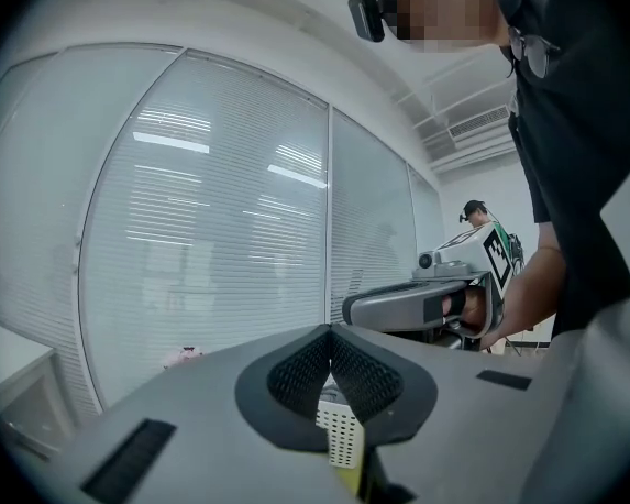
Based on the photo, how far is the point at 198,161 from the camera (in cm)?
56.0

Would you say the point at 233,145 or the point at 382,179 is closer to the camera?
the point at 233,145

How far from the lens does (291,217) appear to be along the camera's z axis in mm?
788

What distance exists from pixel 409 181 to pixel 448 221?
115.5 cm

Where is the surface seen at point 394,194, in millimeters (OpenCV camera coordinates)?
(681, -499, 1287)

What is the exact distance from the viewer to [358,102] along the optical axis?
1.179 metres

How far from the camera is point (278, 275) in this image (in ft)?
2.423

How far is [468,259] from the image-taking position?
121 millimetres

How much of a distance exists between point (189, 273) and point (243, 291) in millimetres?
217

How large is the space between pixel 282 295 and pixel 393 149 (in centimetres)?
162.3

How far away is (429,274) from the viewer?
0.531 ft

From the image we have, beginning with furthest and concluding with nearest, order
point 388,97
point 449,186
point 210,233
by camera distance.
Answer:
point 449,186
point 388,97
point 210,233

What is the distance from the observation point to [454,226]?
6.342ft

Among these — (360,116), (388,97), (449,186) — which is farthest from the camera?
(449,186)

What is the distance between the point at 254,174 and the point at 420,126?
2.607 metres

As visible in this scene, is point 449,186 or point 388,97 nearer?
point 388,97

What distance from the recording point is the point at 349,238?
3.185 feet

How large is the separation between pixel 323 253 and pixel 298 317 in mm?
345

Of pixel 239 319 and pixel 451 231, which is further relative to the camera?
pixel 451 231

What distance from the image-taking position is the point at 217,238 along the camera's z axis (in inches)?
23.81

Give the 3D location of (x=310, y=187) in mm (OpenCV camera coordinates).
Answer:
(-27, -344, 850)

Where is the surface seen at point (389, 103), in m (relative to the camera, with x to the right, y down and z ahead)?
(0.914, -1.878, 1.524)

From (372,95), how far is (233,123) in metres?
1.659
